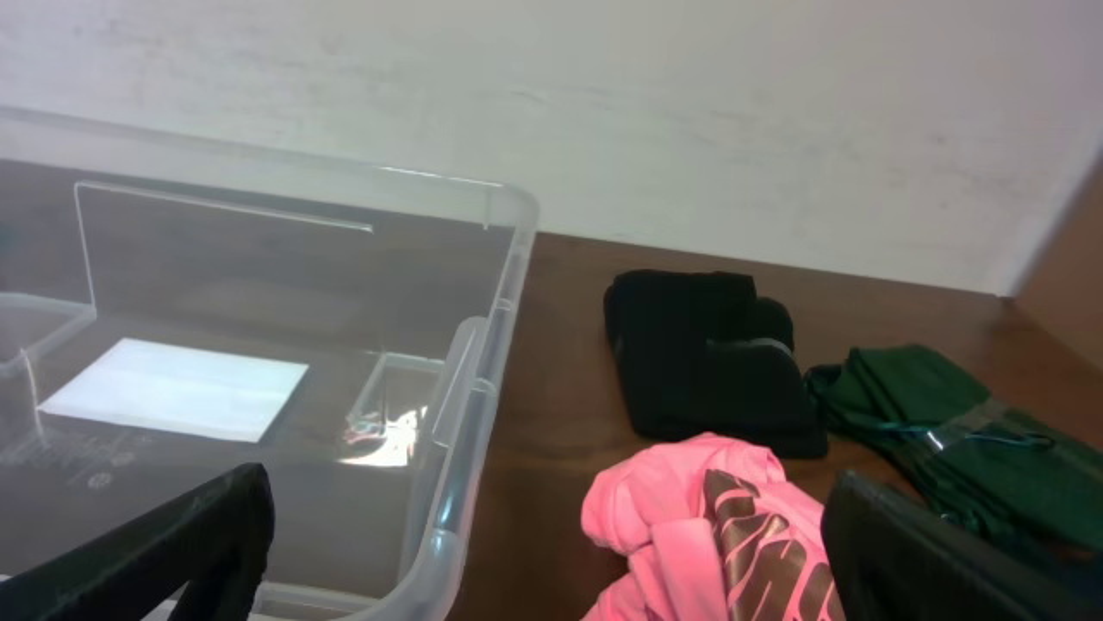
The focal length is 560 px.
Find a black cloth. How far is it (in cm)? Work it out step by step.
Position in the image: (698, 335)
Edges: (617, 363), (795, 363)
Size in the image = 795 - 617 = 178 px
Real size ≈ 12.3 cm
Depth = focal length × real size / size in the image = 560 × 12.3 / 178 = 38.7 cm
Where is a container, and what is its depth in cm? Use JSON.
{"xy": [312, 273], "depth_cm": 36.3}
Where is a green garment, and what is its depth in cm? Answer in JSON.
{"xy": [1005, 475], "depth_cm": 31.1}
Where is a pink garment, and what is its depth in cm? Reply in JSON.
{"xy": [645, 520], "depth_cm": 25.3}
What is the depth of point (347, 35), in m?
0.515
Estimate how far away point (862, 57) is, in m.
0.519
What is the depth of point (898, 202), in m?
0.587
